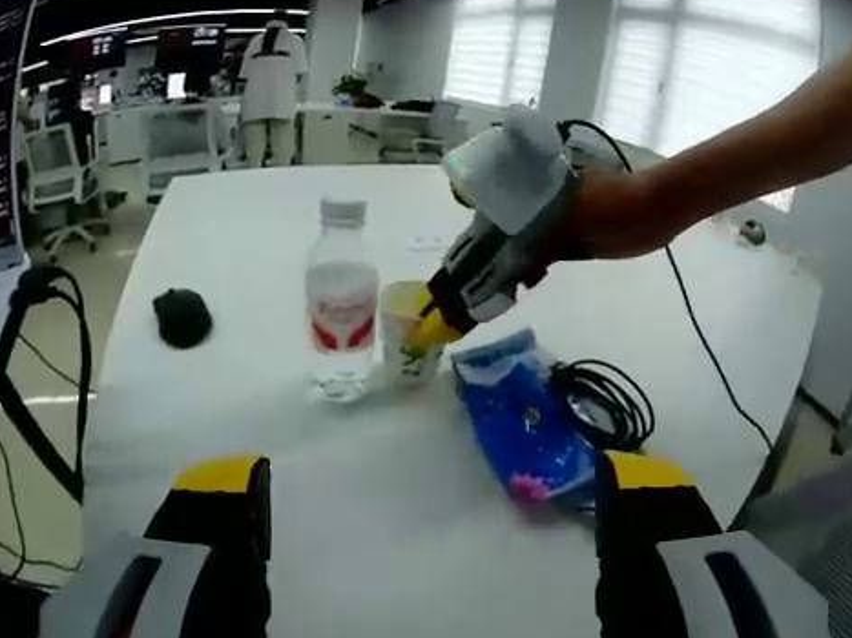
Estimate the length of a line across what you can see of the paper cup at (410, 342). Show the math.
Real span: about 9.6 cm
Edges: (405, 281), (415, 384)
Span in pixels = sqrt((415 - 405)^2 + (384 - 281)^2) = 103 px
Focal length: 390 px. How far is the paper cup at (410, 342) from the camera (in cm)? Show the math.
Distance from the camera = focal length * real span / span in pixels = 390 * 9.6 / 103 = 36.3 cm
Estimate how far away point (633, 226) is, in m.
0.241
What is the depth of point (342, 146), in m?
3.241
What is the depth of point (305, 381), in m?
0.341
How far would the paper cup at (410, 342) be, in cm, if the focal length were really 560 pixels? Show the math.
Distance from the camera = focal length * real span / span in pixels = 560 * 9.6 / 103 = 52.2 cm
